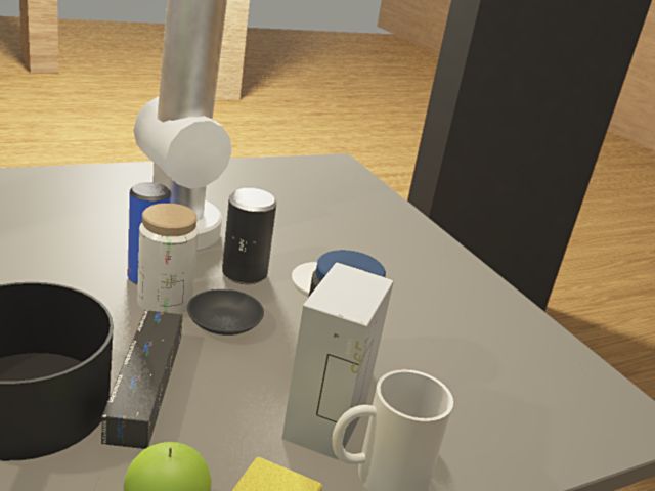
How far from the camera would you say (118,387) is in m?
0.746

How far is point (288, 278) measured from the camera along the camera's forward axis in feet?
3.473

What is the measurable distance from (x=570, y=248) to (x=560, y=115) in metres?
1.016

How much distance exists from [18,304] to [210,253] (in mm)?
343

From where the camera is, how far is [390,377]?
2.369 feet

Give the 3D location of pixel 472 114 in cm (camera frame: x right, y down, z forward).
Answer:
(35.8, -32.5, 181.0)

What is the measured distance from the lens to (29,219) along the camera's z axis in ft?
3.603

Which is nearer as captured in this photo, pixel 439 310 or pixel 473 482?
pixel 473 482

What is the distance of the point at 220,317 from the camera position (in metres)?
0.940

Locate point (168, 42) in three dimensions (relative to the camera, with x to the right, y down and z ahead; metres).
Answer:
(-0.212, -0.271, 0.974)

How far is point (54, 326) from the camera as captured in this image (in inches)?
31.93

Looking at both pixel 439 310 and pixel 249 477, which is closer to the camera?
pixel 249 477

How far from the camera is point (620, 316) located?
2426mm

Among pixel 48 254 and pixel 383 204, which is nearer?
pixel 48 254

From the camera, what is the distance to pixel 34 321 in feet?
2.643

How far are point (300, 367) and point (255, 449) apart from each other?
104 millimetres

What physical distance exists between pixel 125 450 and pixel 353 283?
0.916ft
